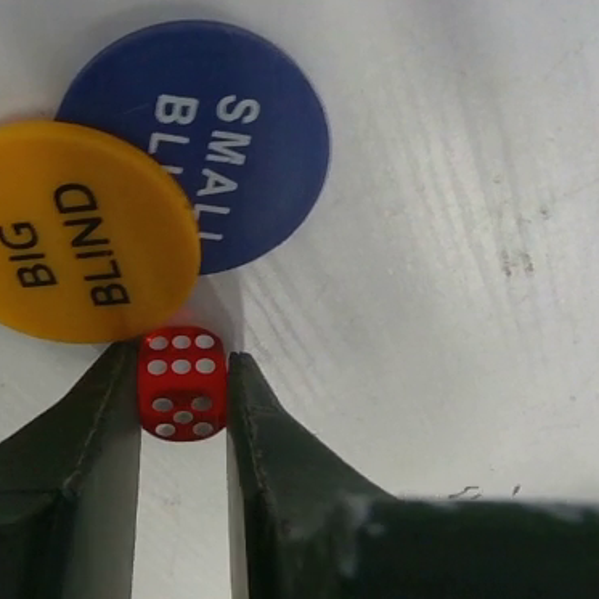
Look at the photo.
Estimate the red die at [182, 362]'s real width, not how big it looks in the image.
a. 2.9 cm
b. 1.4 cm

b

